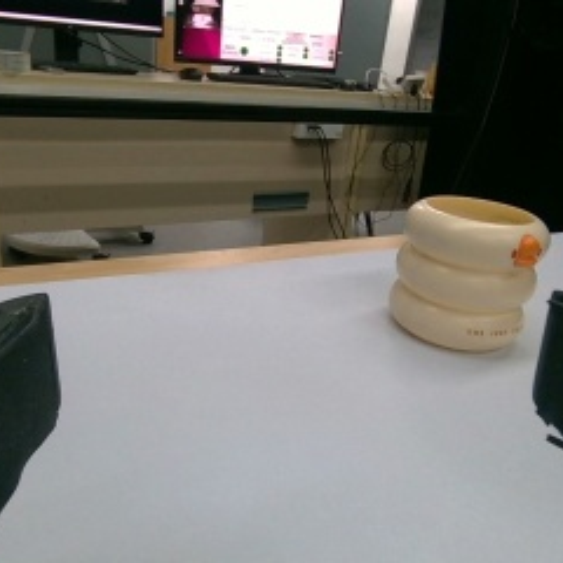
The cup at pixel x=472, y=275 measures 0.10 metres across.
